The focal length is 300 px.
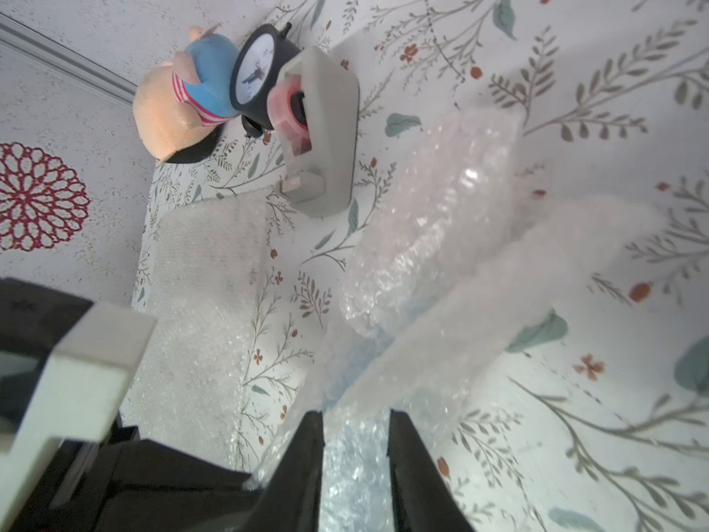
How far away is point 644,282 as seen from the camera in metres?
0.131

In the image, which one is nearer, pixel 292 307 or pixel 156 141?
pixel 292 307

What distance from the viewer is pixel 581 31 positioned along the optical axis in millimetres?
160

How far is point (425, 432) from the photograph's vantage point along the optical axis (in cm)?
16.8

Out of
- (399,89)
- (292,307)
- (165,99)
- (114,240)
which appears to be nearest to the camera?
(399,89)

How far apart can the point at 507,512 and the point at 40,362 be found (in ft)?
0.656

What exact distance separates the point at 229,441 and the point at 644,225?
36.1 centimetres

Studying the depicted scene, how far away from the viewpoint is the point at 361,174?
24.6cm

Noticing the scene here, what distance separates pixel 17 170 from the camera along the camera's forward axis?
0.500m

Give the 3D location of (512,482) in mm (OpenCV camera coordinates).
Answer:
(80, 103, 153)

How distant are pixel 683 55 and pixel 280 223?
29.0 centimetres

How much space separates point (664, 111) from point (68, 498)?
289 mm

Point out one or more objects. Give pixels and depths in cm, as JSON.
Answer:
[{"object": "beige tape dispenser", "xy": [324, 133], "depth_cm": 23.0}]

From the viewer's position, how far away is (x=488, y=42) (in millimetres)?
192

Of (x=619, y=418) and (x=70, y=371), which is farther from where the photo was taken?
(x=619, y=418)

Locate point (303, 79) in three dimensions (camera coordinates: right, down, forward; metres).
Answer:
(-0.040, -0.136, 0.229)

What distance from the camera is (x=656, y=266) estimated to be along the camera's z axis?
13.0 centimetres

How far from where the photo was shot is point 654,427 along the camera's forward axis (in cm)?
12.4
